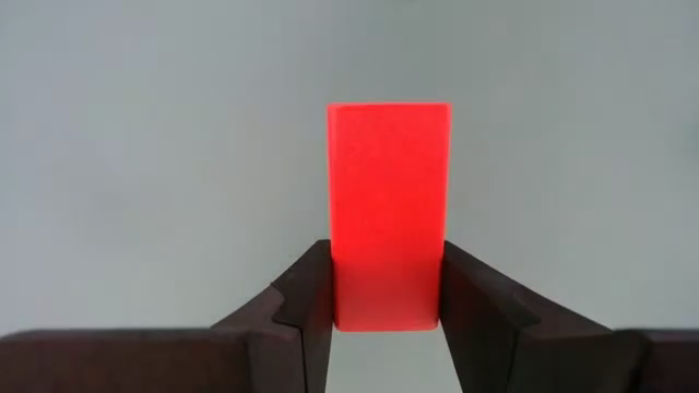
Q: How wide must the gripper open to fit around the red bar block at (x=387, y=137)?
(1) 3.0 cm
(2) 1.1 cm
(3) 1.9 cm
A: (1)
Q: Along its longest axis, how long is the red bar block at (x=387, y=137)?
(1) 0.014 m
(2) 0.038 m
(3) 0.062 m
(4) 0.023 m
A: (3)
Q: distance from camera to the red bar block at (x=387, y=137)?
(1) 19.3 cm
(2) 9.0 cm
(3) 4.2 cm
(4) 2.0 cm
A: (2)
